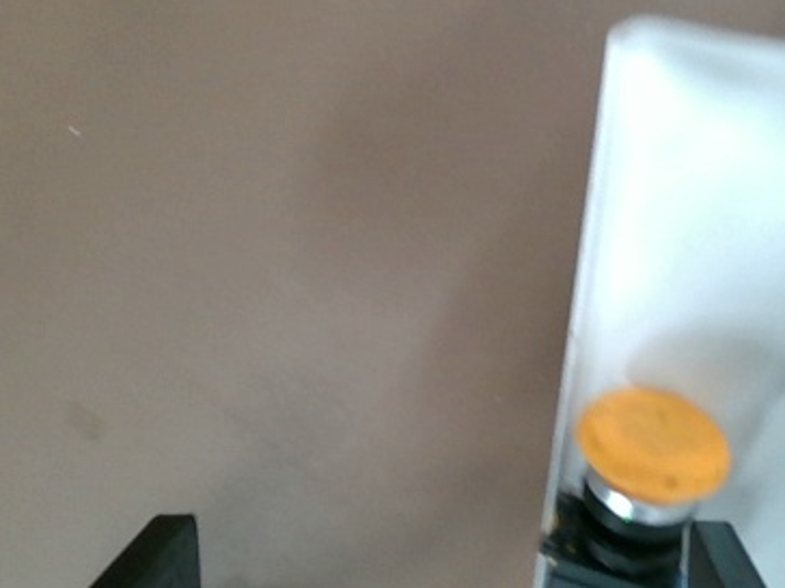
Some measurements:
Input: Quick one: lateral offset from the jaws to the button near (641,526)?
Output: My estimate is 4.1 centimeters to the right.
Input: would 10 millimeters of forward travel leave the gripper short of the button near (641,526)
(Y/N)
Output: Y
